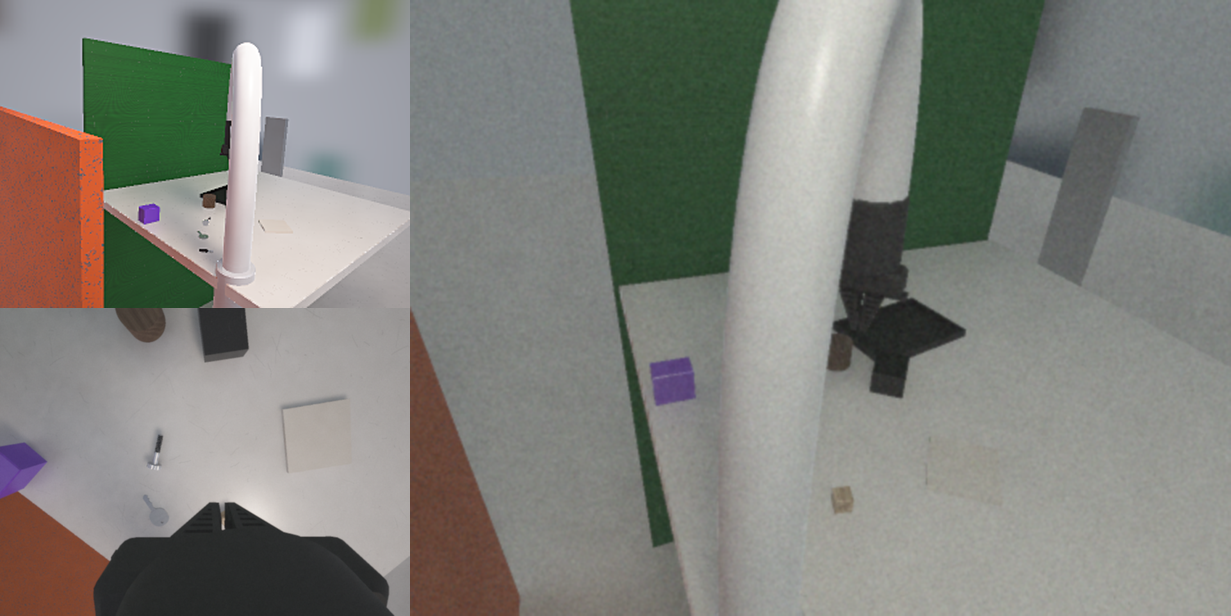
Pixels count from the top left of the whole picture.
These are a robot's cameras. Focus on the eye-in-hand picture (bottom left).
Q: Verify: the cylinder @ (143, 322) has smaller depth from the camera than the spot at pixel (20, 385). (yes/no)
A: Yes.
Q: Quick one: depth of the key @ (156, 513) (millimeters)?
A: Approximately 326 millimeters.
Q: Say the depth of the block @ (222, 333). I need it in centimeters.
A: Approximately 24.8 centimeters.
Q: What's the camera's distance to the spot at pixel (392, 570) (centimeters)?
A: Approximately 130.3 centimeters.
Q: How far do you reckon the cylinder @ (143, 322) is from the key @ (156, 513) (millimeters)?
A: Approximately 237 millimeters.
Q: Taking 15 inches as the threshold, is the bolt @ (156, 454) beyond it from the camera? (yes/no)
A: No.
